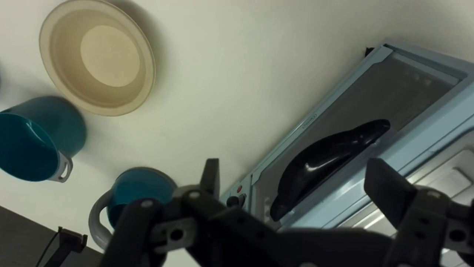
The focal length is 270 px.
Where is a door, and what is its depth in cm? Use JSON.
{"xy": [403, 85], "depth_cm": 24.8}
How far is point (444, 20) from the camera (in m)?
0.345
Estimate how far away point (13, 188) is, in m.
0.538
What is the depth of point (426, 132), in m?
0.198
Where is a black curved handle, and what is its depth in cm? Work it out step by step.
Position in the image: (325, 161)
Endpoints: (310, 145), (333, 172)
Size in the image = sqrt((333 - 310)^2 + (172 - 145)^2) = 35 px
Real size: about 3.1 cm
Distance = focal length * real size / size in the image = 270 * 3.1 / 35 = 23.9 cm
